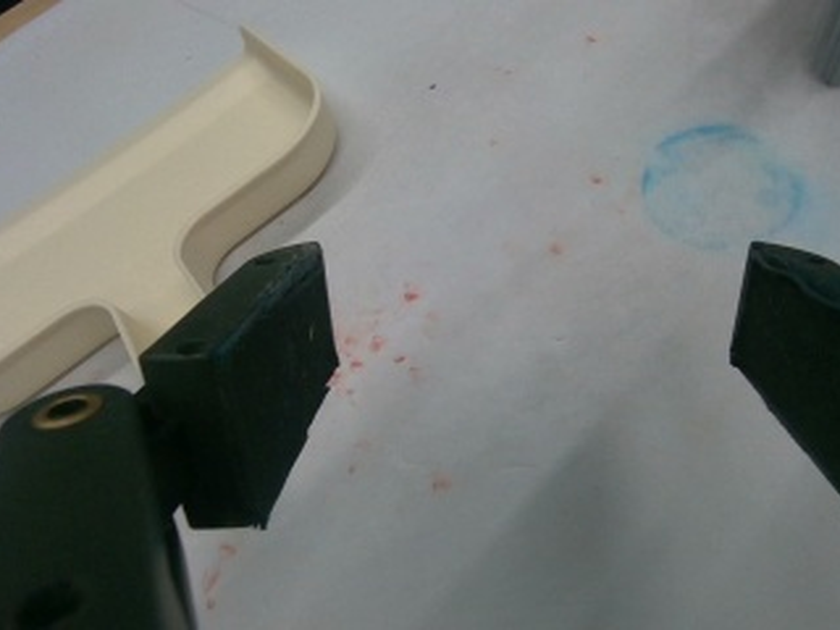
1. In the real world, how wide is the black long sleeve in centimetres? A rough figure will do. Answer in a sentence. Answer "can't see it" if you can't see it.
can't see it
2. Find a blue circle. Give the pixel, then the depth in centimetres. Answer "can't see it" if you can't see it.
(720, 187), 17 cm
